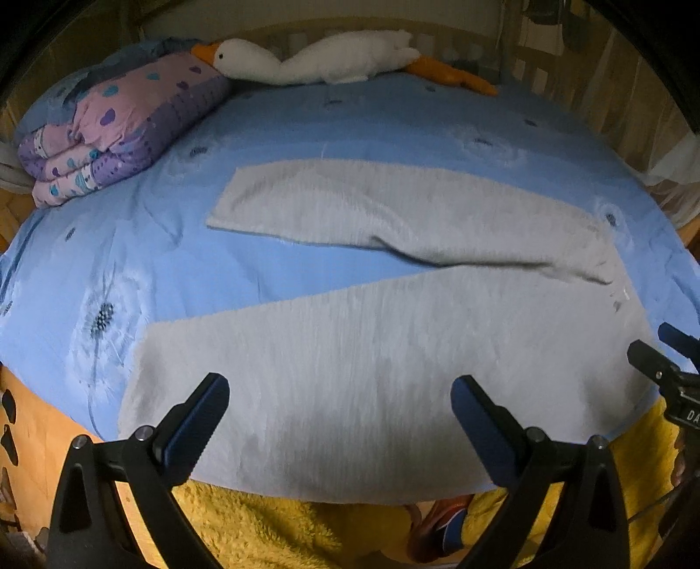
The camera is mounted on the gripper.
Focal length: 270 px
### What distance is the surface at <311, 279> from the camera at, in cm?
25.6 centimeters.

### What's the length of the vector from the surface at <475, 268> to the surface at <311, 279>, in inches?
Somewhere around 6.5 inches.

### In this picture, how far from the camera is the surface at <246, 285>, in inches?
The depth is 10.0 inches.

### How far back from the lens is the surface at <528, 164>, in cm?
36.4 centimeters or so.

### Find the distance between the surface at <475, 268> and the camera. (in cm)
Roughly 24.3 centimeters.

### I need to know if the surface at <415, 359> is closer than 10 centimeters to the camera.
No.

